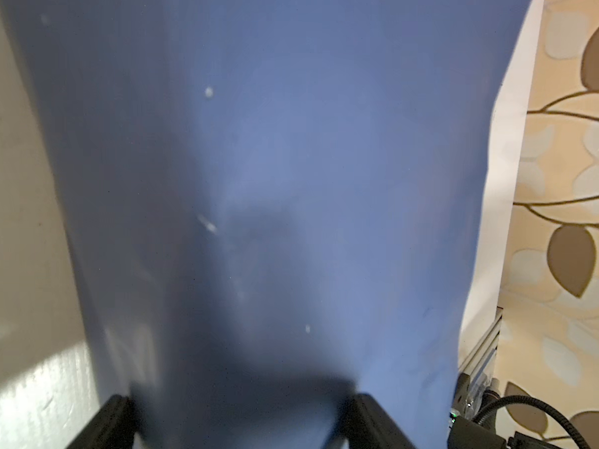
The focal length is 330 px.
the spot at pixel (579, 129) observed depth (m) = 0.595
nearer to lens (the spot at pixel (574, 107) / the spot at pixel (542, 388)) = spot at pixel (574, 107)
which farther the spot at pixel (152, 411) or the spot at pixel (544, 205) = spot at pixel (544, 205)
